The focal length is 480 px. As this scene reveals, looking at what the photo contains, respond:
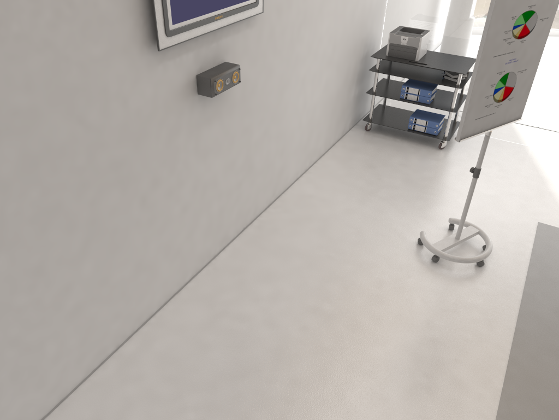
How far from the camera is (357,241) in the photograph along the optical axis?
3.88 meters

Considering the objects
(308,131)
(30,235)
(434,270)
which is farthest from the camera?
(308,131)

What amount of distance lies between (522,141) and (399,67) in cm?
159

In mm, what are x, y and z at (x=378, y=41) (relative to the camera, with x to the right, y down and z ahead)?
(1126, -1925, 5533)

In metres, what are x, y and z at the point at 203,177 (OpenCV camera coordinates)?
(-0.51, -0.22, 3.23)

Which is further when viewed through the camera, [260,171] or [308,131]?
[308,131]

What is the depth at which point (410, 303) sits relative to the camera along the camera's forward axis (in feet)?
10.9

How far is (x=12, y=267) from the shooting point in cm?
212

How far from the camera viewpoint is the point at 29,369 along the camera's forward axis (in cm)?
239

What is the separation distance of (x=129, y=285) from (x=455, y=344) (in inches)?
80.4

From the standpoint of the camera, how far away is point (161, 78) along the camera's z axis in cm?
259

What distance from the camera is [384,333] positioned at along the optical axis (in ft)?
10.2

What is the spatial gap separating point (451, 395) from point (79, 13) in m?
2.71

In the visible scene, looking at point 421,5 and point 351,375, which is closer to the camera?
point 351,375

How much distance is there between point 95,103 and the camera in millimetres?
2249

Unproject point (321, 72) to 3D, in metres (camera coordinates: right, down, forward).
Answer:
(0.39, -1.25, 4.41)

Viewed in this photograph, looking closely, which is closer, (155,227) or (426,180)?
(155,227)

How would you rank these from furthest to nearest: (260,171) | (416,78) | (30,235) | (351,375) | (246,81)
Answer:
(416,78) → (260,171) → (246,81) → (351,375) → (30,235)

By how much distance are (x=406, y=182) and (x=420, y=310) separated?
5.56 feet

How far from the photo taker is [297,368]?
9.42 ft

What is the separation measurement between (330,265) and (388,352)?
85 centimetres

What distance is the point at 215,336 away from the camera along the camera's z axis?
306 centimetres

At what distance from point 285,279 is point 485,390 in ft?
4.74
